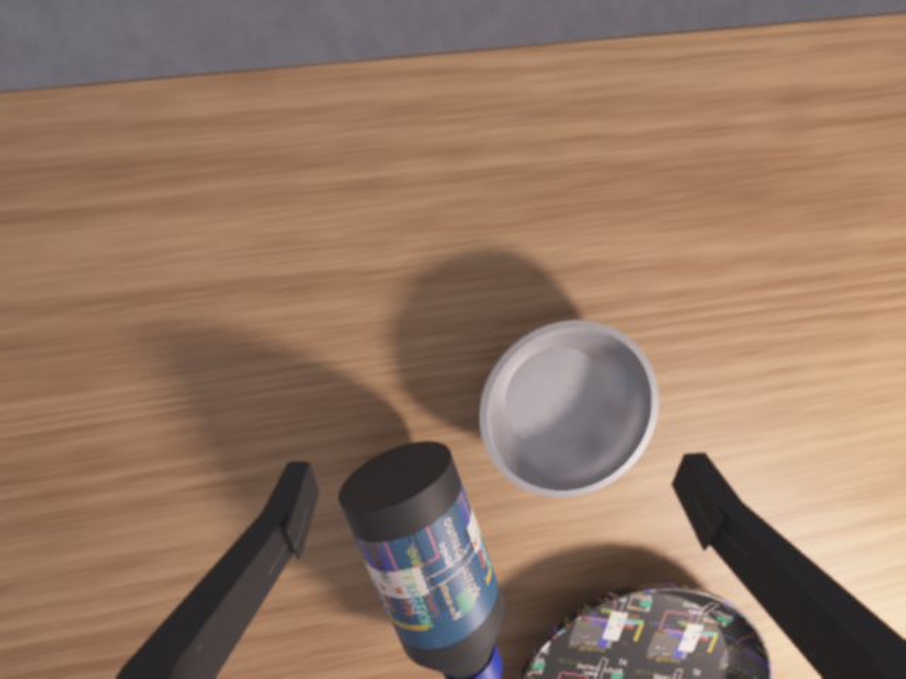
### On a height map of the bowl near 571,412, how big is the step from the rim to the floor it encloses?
0.8 in

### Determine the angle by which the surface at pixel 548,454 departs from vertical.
55°

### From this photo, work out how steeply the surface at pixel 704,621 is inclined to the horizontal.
1°

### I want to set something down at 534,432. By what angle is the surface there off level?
0°

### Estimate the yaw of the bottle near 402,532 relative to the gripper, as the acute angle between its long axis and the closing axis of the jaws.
73°

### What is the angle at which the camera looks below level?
77°

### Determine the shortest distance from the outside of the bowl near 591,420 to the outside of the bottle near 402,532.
0.6 in

